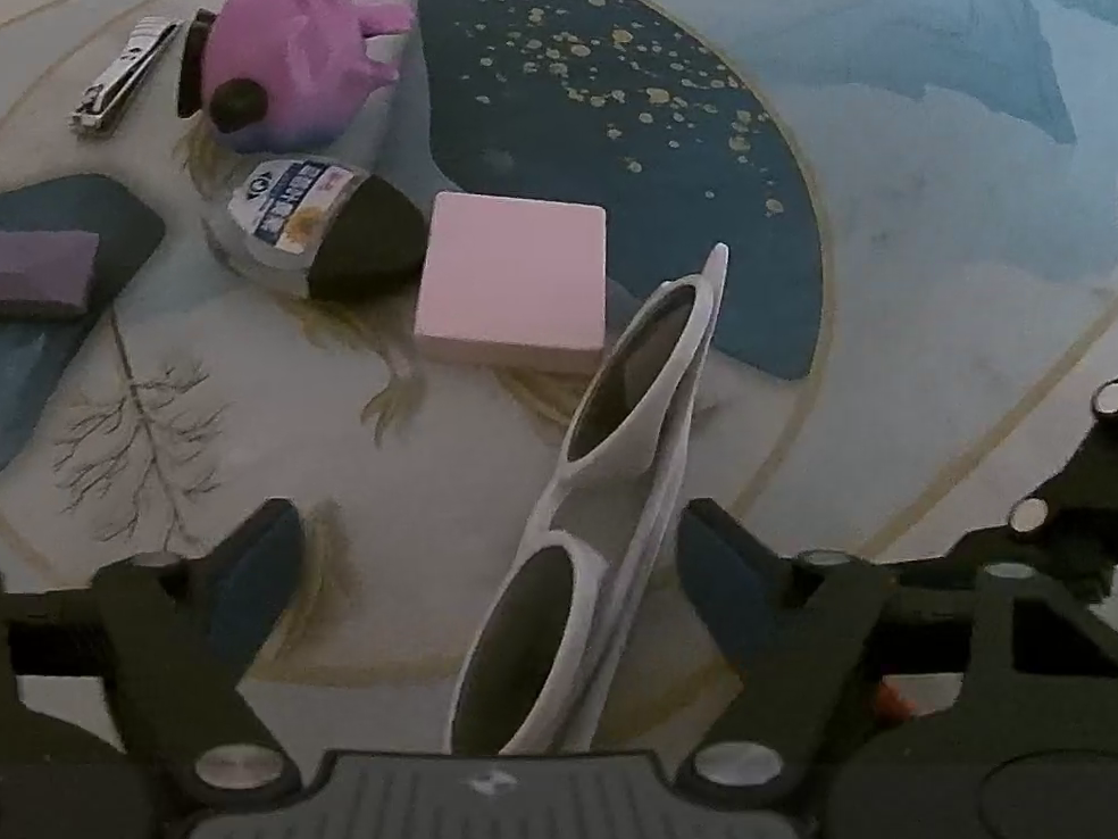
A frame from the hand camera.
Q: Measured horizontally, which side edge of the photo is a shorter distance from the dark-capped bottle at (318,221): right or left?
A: left
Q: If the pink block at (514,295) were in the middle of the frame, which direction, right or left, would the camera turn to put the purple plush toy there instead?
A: left
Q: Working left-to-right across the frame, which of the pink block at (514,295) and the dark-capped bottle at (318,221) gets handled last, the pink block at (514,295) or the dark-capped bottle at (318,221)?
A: the pink block
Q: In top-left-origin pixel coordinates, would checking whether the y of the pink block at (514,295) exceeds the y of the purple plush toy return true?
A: yes
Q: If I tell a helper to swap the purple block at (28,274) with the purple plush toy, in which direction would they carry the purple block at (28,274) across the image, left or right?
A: right
